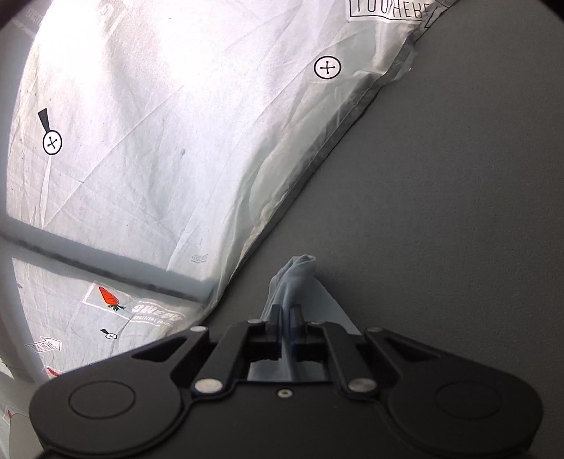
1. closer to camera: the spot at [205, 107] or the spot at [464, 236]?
The spot at [464, 236] sits closer.
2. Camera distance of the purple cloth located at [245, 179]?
There isn't a purple cloth in this view.
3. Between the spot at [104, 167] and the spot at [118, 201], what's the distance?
Best guess: 4.6 centimeters.
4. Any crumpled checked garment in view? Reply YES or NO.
NO
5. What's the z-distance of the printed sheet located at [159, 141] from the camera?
It's roughly 22.6 centimeters from the lens.
